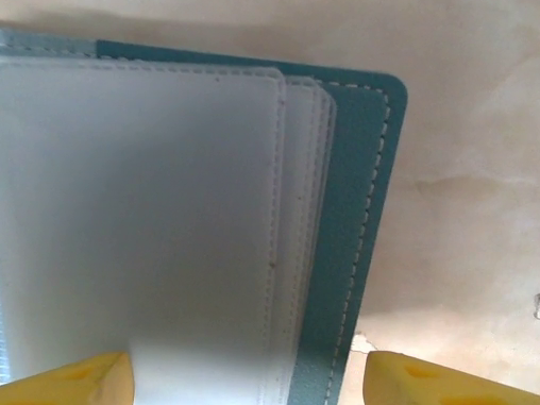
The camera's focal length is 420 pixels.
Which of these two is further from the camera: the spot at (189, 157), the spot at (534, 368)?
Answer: spot at (534, 368)
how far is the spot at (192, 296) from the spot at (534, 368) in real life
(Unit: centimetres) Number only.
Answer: 10.3
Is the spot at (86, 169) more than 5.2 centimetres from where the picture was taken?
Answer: yes
